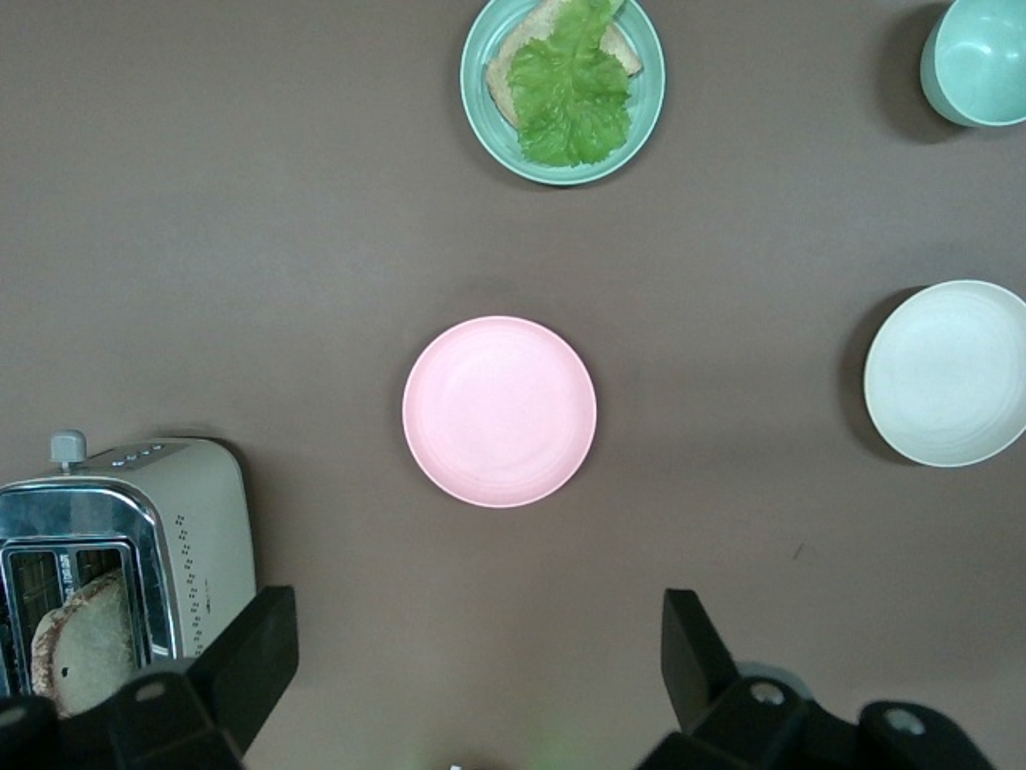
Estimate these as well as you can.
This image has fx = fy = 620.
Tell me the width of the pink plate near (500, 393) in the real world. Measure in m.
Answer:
I'd estimate 0.201 m.
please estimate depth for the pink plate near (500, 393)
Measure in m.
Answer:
The pink plate near (500, 393) sits about 0.659 m away.
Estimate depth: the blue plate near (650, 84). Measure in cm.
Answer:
Roughly 60.5 cm from the viewpoint.
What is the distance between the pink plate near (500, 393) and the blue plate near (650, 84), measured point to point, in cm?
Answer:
34.2 cm or so.
